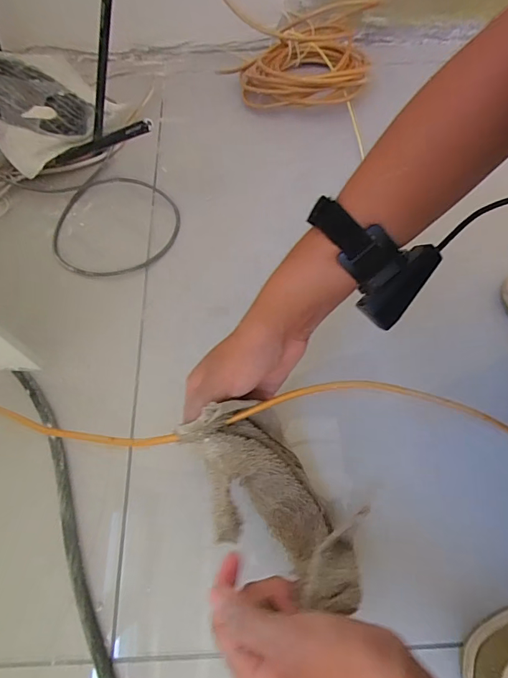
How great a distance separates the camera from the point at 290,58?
688 mm

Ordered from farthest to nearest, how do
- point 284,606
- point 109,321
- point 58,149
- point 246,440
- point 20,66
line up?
point 20,66, point 58,149, point 109,321, point 246,440, point 284,606

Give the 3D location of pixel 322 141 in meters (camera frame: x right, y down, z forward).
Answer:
(0.106, -0.306, 0.631)

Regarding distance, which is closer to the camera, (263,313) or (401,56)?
(263,313)

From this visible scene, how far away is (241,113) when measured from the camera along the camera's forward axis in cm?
64.7

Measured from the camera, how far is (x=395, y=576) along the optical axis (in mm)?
361

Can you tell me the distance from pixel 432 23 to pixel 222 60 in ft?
1.200

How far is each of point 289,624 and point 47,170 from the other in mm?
612

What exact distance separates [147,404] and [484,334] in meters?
0.396

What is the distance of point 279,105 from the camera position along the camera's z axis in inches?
24.34

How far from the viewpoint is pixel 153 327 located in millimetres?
473

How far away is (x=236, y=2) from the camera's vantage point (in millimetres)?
671

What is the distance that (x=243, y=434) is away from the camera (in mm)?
311

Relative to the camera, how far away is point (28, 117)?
0.554 m

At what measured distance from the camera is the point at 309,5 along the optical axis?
0.669 meters

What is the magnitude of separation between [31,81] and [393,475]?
71.9cm

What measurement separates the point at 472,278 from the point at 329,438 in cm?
26.1

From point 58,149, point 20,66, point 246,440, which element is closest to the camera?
point 246,440

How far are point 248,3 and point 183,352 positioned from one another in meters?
0.614

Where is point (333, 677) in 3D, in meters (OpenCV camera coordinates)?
(0.041, 0.173, 0.208)

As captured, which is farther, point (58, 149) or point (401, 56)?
point (401, 56)

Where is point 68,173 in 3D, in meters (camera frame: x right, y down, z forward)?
(-0.264, -0.236, 0.582)

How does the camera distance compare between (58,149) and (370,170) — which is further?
(58,149)
